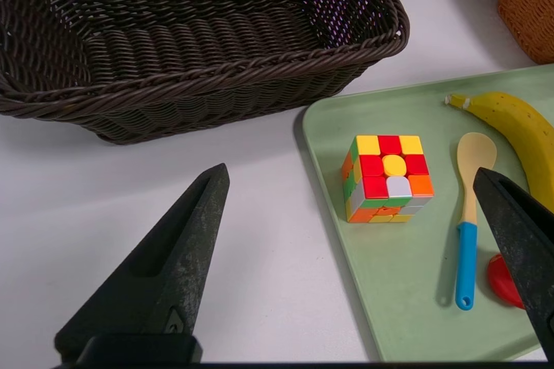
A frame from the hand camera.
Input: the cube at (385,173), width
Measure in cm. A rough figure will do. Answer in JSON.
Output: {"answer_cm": 7}
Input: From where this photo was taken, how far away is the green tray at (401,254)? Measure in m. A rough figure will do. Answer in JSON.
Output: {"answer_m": 0.28}
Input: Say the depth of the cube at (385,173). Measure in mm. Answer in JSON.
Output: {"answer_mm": 251}
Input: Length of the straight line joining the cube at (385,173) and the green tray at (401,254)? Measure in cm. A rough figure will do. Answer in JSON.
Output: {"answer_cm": 8}
